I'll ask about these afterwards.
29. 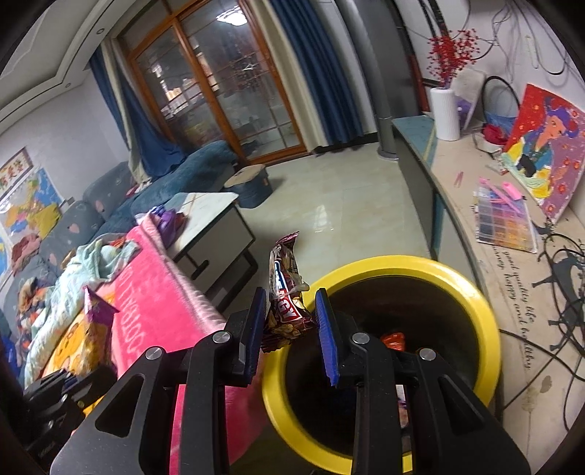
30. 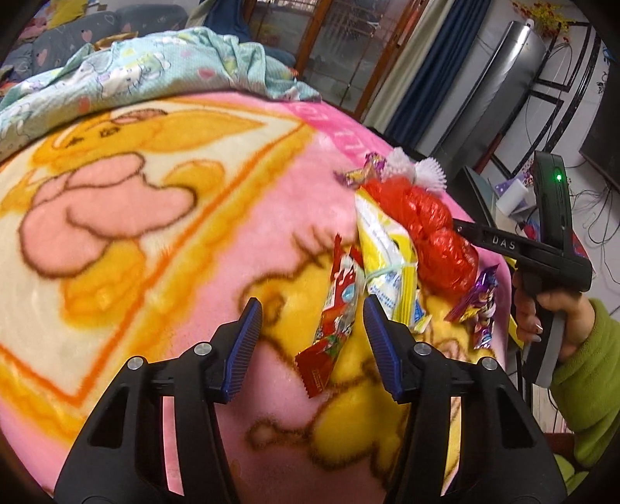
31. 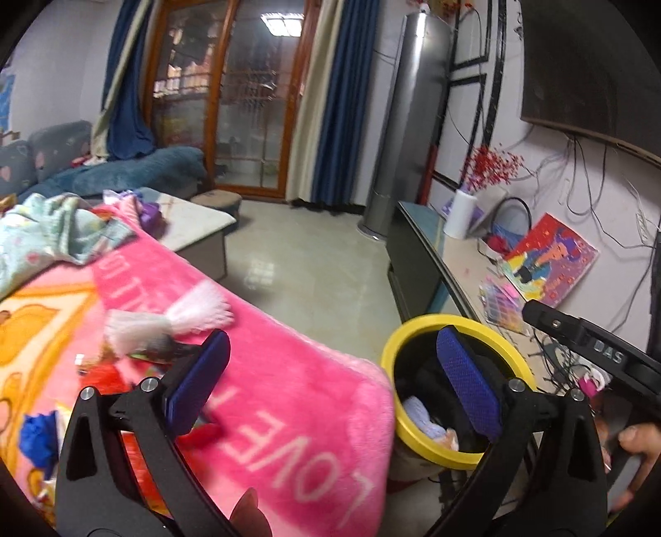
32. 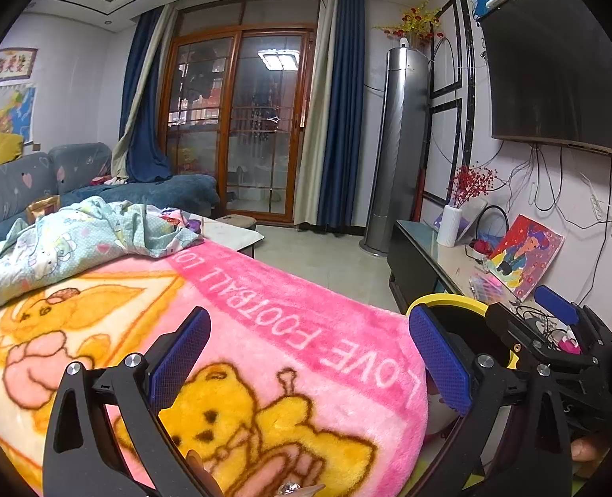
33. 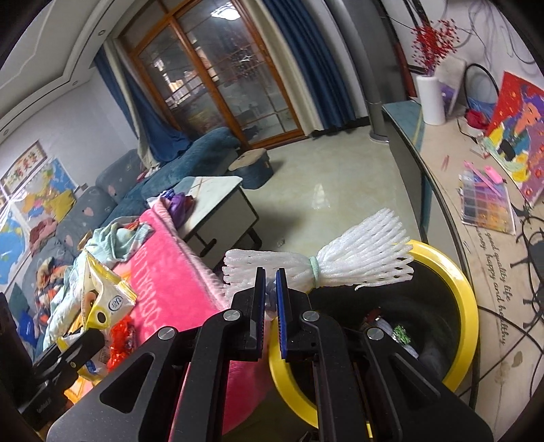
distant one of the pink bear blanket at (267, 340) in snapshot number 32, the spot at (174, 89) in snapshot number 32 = The spot at (174, 89) in snapshot number 32.
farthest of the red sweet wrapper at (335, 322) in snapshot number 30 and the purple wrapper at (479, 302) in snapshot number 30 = The purple wrapper.
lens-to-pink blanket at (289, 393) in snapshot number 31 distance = 21 cm.
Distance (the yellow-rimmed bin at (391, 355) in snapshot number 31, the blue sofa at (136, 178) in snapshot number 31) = 169 cm.
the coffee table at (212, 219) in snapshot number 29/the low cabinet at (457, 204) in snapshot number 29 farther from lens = The coffee table.
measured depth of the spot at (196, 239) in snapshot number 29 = 81 cm.
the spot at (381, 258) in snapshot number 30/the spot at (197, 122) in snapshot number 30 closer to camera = The spot at (381, 258) in snapshot number 30.
